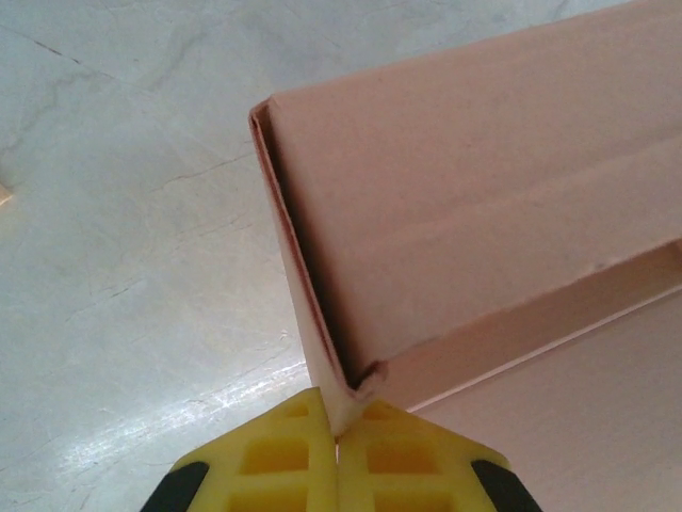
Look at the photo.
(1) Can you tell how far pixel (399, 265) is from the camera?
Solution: 0.067 m
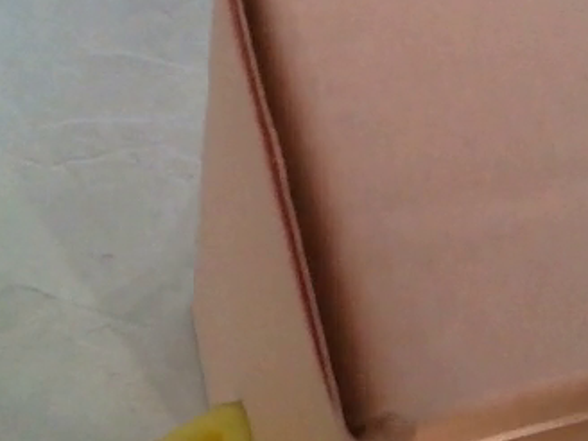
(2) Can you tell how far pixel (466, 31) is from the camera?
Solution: 0.073 m
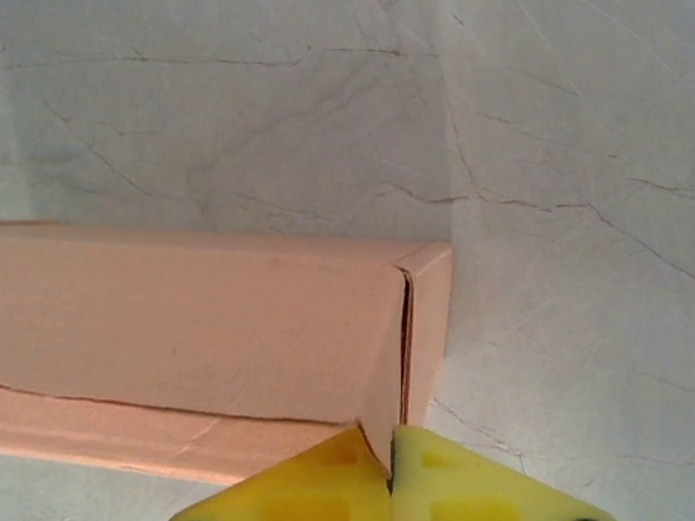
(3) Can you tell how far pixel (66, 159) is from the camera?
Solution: 0.229 m
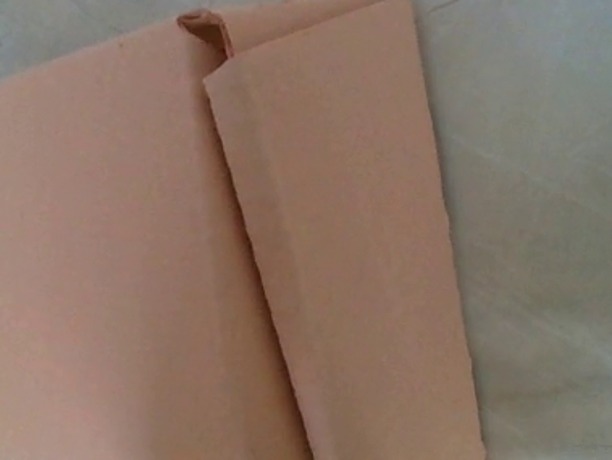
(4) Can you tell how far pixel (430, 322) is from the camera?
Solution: 0.103 m
